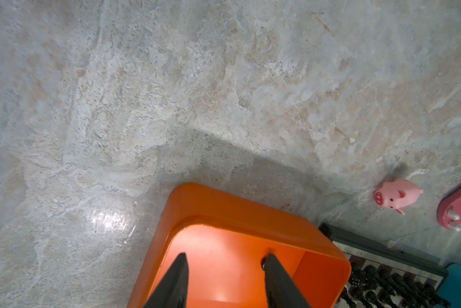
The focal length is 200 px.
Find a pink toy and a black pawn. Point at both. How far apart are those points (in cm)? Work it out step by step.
Pink toy: at (396, 194), depth: about 23.8 cm
Black pawn: at (374, 299), depth: about 27.6 cm
Gap in the image plane: about 14.6 cm
Depth gap = 27.6 - 23.8 = 3.8 cm
Straight-line distance = sqrt(gap in the image plane^2 + depth gap^2) = sqrt(14.6^2 + 3.8^2) = 15.1 cm
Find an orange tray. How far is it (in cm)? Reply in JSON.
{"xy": [234, 221], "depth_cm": 15.6}
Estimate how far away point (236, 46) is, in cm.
17.0
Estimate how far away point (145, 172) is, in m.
0.18
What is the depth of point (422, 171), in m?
0.27
